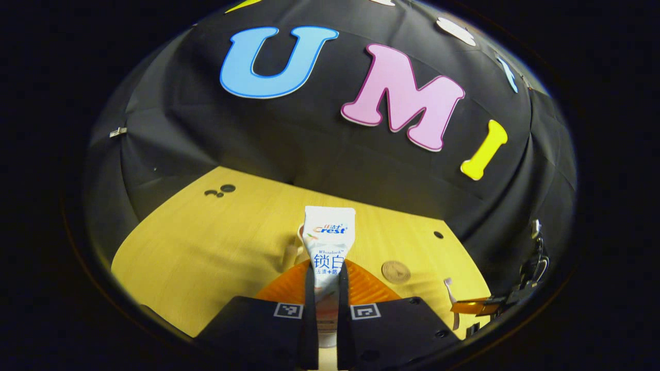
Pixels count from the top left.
[INFO] point (208,167) to point (319,85) straight line (cm): 52.0
[INFO] sensor-to-point (319,85) distance (cm): 34.3
[INFO] point (208,167) z distance from camera (cm): 51.3
[INFO] camera range to point (453,184) (cm): 49.0
[INFO] point (269,260) depth value (cm): 29.8
[INFO] point (250,183) to point (261,85) depth separation (cm): 19.7
[INFO] camera-to-point (329,151) distance (cm): 47.5
